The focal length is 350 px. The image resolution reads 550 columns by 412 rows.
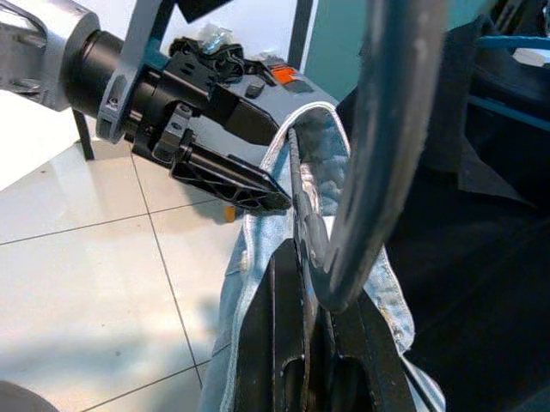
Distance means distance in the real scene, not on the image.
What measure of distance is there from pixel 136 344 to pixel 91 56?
0.894 m

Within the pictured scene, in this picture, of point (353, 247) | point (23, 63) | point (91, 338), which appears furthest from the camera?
point (91, 338)

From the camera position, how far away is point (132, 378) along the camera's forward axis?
864 millimetres

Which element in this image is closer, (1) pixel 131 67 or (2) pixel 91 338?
(1) pixel 131 67

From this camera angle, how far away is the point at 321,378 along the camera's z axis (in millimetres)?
70

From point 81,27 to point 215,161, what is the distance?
86 mm

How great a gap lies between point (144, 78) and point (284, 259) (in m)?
0.133

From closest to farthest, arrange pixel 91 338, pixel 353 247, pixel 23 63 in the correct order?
pixel 353 247 → pixel 23 63 → pixel 91 338

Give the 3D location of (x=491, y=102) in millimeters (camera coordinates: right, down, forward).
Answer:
(172, -79, 275)

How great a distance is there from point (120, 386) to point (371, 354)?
0.978 metres

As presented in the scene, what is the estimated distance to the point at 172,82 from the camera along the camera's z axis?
0.174m

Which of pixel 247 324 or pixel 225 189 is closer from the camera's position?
pixel 247 324

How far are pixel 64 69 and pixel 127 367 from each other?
896 mm

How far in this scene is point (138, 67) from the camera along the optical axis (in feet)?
0.537

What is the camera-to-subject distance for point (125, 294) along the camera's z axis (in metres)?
0.961

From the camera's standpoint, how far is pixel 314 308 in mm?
74

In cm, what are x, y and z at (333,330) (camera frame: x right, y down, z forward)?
(1.1, 2.5, 6.8)

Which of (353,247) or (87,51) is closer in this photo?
(353,247)

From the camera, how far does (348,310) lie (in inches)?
2.77

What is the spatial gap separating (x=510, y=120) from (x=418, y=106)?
0.290 metres

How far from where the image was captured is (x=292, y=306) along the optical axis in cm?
7.3

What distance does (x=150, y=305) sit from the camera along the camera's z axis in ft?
3.118

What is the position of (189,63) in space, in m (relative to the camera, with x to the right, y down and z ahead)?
(-0.046, -0.075, 0.189)
